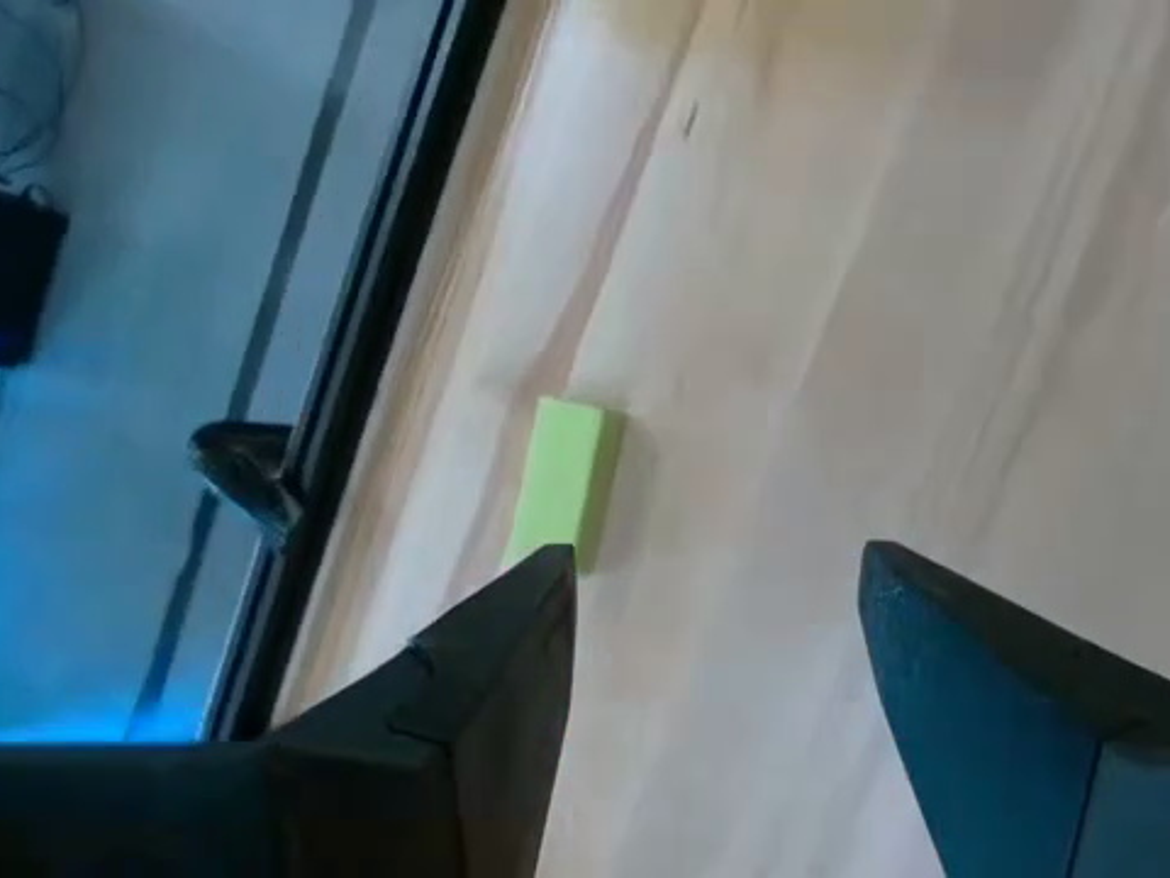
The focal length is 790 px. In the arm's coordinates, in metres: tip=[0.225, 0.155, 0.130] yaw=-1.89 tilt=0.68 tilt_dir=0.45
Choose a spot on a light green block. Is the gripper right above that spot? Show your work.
Light green block: pixel (566, 479)
Where the gripper would land: (934, 561)
Offset right in the picture: about -0.125 m
Offset up in the picture: about 0.029 m
Picture right, in the arm's axes = (cos(yaw), sin(yaw)) = (cos(-1.89), sin(-1.89)) = (-0.314, -0.949)
Picture up, in the arm's axes = (-sin(yaw), cos(yaw)) = (0.949, -0.314)
Move = offset right * picture right + offset up * picture up = -0.125 * (-0.314, -0.949) + 0.029 * (0.949, -0.314) = (0.067, 0.110) m
New position = tip + move = (0.225, 0.155) + (0.067, 0.110) = (0.292, 0.265) m
Distance to move = sqrt(0.067^2 + 0.110^2) = 0.129 m
Lined up (within 0.02 m)? 0.129 >= 0.02, so no
